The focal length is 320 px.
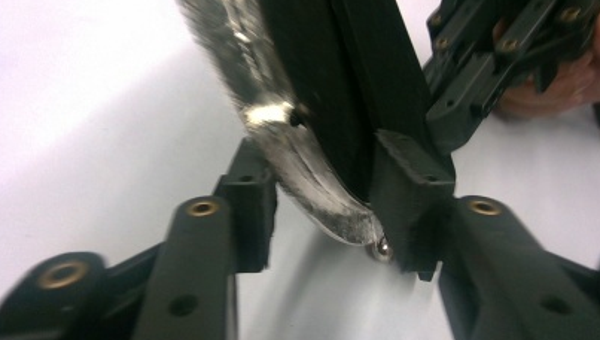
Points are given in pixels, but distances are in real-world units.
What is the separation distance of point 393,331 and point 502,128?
17.5cm

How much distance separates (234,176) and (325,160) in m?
0.027

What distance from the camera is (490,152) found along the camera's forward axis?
0.686ft

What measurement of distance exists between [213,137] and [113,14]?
14.5cm

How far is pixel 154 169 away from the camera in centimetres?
16.0

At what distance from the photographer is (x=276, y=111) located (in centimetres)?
8.6

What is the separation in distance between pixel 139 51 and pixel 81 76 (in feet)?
0.133

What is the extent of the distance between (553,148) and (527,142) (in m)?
0.018

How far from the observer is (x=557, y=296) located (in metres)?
0.049

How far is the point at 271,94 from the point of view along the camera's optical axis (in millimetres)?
85

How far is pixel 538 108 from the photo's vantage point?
0.690ft

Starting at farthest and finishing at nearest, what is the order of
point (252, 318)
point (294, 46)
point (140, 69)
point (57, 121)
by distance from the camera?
point (140, 69) > point (57, 121) > point (252, 318) > point (294, 46)

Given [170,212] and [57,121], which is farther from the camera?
[57,121]

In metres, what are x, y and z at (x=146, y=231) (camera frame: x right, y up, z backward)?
(-0.066, -0.026, -0.139)

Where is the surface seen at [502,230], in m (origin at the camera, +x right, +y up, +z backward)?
(0.041, -0.012, -0.065)

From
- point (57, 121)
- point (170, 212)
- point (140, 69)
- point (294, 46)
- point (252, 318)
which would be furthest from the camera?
point (140, 69)

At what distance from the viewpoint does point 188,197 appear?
0.153m

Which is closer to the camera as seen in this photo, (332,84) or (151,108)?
(332,84)

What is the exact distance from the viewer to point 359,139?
0.102 m

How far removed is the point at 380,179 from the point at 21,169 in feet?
0.522

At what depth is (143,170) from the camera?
158 mm

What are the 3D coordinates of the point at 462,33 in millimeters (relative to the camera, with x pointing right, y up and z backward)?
(91, 76, -179)

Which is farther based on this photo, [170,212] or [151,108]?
[151,108]
